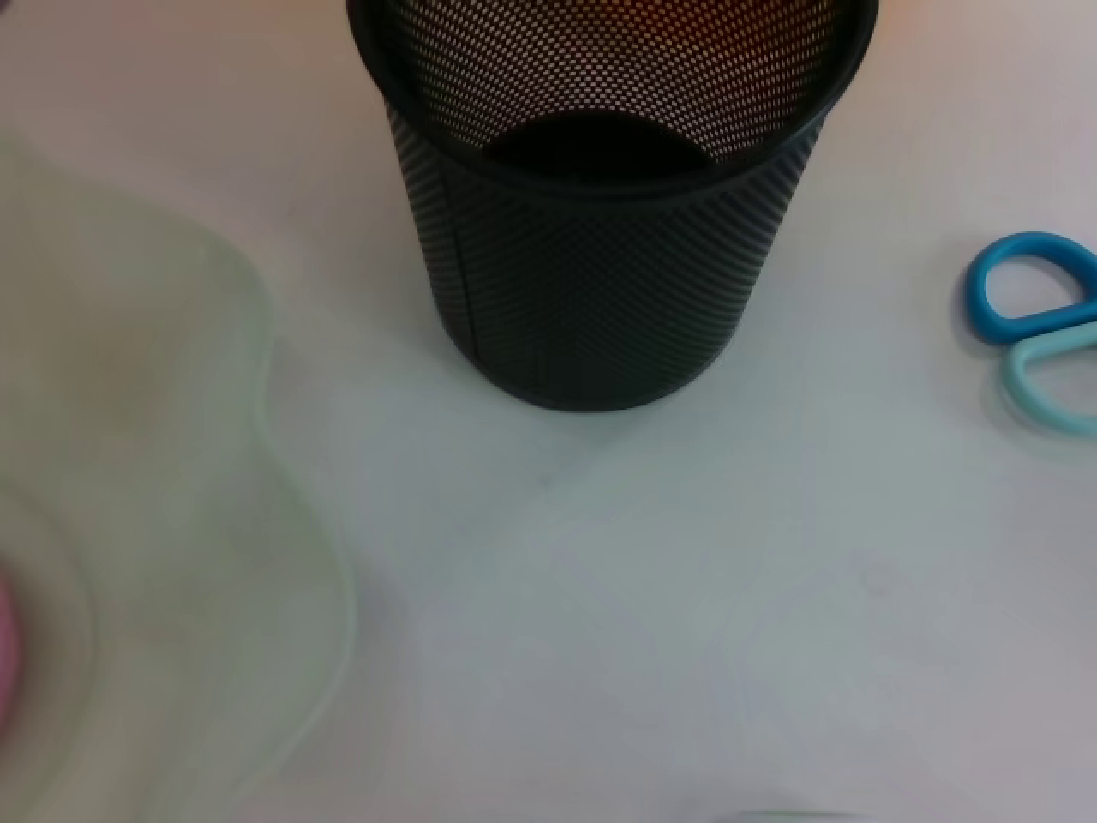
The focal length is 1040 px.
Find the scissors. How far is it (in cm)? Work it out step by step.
Pixel: (1053, 333)
Opposite edges: (1031, 234), (1031, 417)
Apparent size = 417 − 234 = 183 px
Actual size ≈ 4.6 cm
Depth = focal length × actual size / apparent size = 1040 × 4.6 / 183 = 26.1 cm
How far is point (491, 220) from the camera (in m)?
0.17
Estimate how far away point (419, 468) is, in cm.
24.4
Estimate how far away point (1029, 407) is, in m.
0.24
